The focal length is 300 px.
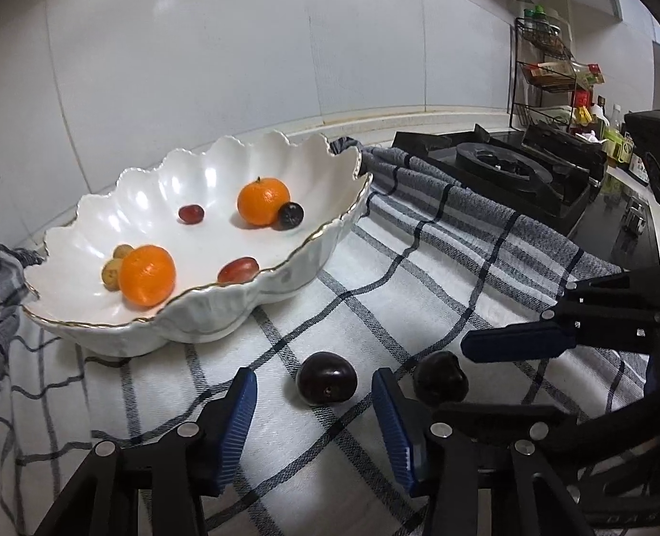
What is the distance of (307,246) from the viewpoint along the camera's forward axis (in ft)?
0.409

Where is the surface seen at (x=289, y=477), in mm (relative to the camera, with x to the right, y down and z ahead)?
(-17, 92, 105)

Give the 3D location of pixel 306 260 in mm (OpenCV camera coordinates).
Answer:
(-11, -3, 136)

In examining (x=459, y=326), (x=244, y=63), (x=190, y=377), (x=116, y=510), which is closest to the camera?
(x=116, y=510)

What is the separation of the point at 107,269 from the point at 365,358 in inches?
8.13

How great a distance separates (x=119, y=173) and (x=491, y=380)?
0.411 metres

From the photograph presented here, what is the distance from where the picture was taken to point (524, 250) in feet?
0.623

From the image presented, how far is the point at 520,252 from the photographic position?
0.192 meters

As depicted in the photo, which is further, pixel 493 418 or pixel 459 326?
pixel 459 326

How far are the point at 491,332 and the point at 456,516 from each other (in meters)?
0.100

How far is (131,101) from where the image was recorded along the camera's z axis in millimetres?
241

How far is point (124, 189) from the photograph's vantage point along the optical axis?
255 mm

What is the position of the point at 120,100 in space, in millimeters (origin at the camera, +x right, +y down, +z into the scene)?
(-232, -202, 231)

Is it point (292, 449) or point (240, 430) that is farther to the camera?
point (292, 449)

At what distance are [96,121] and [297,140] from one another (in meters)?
0.270

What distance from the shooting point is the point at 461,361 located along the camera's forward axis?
0.148m

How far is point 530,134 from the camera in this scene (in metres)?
0.486

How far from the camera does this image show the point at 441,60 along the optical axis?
0.469 meters

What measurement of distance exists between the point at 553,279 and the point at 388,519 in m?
0.196

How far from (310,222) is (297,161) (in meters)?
0.082

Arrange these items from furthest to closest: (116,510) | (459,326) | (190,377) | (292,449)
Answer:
(459,326), (190,377), (292,449), (116,510)

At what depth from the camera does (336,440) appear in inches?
4.72

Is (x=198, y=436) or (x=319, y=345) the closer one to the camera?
(x=198, y=436)
